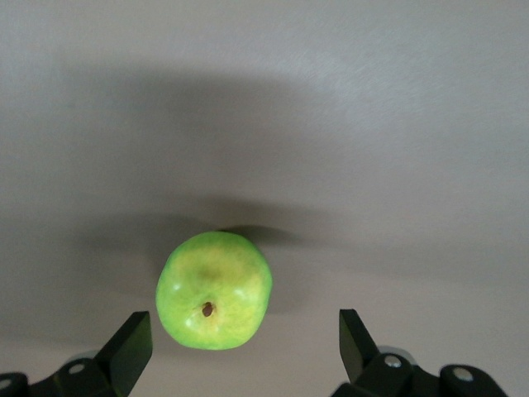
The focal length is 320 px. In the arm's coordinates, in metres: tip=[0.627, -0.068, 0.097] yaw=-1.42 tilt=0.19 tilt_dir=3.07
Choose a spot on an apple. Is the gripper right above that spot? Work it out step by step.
Apple: at (213, 289)
Spot straight below the gripper: (253, 264)
Gap right in the picture ~ -0.025 m
Gap up in the picture ~ -0.008 m
Picture right, in the arm's axes = (cos(yaw), sin(yaw)) = (cos(-1.42), sin(-1.42)) = (0.150, -0.989)
Picture up, in the arm's axes = (-sin(yaw), cos(yaw)) = (0.989, 0.150)
Move = gap right * picture right + gap up * picture up = -0.025 * (0.150, -0.989) + (-0.008) * (0.989, 0.150) = (-0.012, 0.024) m
New position = tip + move = (0.627, -0.068) + (-0.012, 0.024) = (0.615, -0.044) m
Distance to move = sqrt((-0.012)**2 + 0.024**2) = 0.027 m
Lined up (within 0.02 m)? 0.027 >= 0.02, so no
